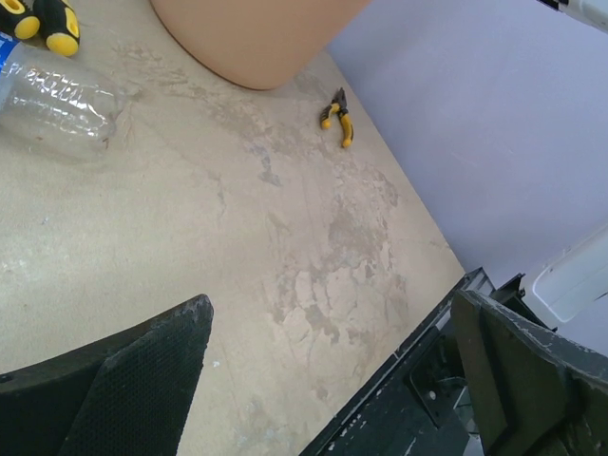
What's the approach distance from the fingertips to the bottle at pixel 23,87? -> 15.4 cm
Is the gripper to the left of the bottle at pixel 23,87 in the image? Return a boolean. -> false
